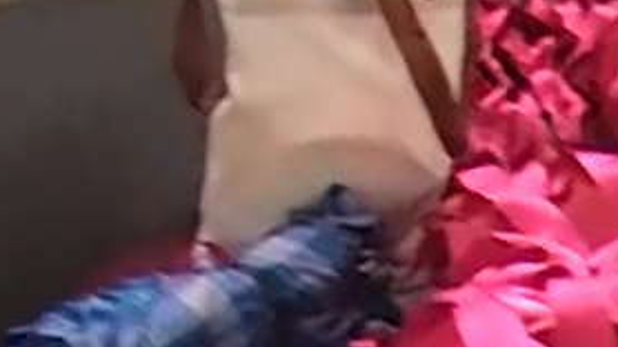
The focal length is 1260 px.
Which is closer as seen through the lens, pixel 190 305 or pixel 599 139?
pixel 190 305

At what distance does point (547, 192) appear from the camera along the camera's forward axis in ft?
2.161

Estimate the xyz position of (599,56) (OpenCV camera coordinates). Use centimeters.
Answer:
(19.2, -7.7, 82.9)

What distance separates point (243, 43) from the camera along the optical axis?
715 mm

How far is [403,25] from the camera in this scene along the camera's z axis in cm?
71.8

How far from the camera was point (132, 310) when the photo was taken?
613mm

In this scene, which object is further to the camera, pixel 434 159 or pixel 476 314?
pixel 434 159

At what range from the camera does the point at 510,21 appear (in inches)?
36.04

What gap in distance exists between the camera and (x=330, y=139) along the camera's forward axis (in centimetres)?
73.0

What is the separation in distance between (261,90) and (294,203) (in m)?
0.071

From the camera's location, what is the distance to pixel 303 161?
72.9 centimetres

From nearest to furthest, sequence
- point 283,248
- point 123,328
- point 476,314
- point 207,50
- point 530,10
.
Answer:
point 476,314, point 123,328, point 283,248, point 207,50, point 530,10

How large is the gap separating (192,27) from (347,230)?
189 mm

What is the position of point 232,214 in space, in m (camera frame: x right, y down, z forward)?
(-0.045, 0.024, 0.745)

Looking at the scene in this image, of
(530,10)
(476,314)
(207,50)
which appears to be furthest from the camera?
(530,10)

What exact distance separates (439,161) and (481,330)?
0.330 meters

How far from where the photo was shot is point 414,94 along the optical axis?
0.734 metres

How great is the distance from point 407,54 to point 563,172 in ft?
0.394

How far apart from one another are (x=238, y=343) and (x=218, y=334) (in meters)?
0.014

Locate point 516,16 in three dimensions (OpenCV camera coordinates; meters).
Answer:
(0.152, -0.114, 0.917)

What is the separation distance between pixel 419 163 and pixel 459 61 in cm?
6.5

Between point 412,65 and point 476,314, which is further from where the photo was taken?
point 412,65

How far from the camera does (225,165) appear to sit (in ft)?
2.433
